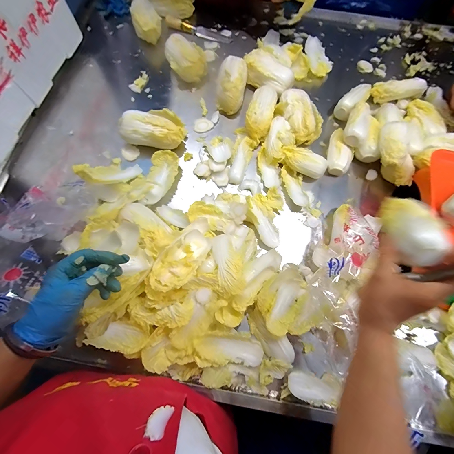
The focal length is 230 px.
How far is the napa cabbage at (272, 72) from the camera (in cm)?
60.8
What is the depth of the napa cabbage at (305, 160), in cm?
53.9
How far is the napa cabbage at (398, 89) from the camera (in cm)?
61.3
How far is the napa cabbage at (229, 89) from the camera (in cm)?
59.8
